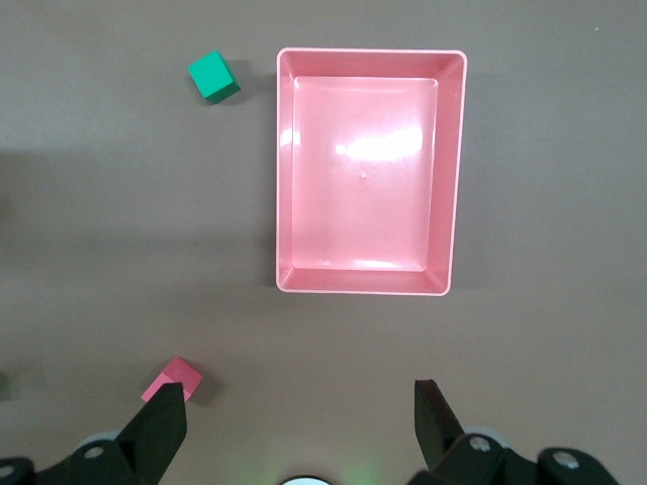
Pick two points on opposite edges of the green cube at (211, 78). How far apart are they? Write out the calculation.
Actual span ≈ 5.3 cm
Opposite edges: (197, 87), (230, 68)
Span in pixels = √((230 - 197)² + (87 - 68)²) = 38 px
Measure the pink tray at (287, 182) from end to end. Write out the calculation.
Actual span ≈ 32.5 cm
Opposite edges: (368, 293), (372, 50)
Span in pixels = √((372 - 368)² + (293 - 50)²) = 243 px
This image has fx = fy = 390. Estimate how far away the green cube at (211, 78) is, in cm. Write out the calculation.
Depth = focal length · actual span / span in pixels = 390 · 5.3 / 38 = 54.4 cm
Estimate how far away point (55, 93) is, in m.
0.597
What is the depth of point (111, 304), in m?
0.658
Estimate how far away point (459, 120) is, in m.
0.505
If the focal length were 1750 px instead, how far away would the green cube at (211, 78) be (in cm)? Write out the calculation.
Depth = focal length · actual span / span in pixels = 1750 · 5.3 / 38 = 244.1 cm
